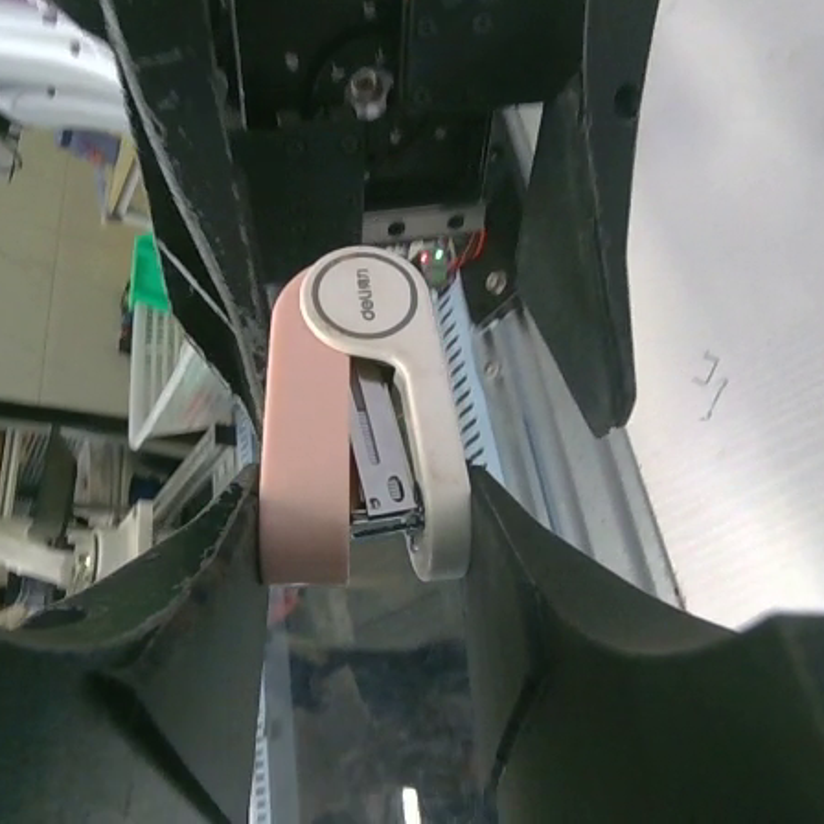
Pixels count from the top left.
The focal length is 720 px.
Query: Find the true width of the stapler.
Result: About 3.4 centimeters
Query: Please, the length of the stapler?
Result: About 5.8 centimeters
